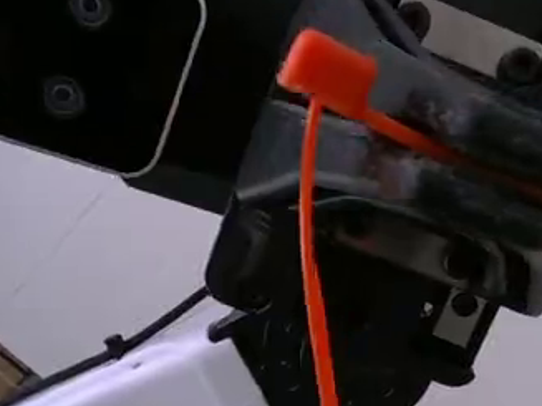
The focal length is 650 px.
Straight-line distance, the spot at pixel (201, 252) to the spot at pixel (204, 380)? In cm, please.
55.5 cm.
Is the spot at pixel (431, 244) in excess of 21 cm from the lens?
No.
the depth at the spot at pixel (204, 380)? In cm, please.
23.2 cm.
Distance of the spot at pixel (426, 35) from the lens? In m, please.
0.116 m.
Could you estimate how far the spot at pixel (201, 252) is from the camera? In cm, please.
78.4 cm.
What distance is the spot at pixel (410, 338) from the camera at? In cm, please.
14.8 cm.
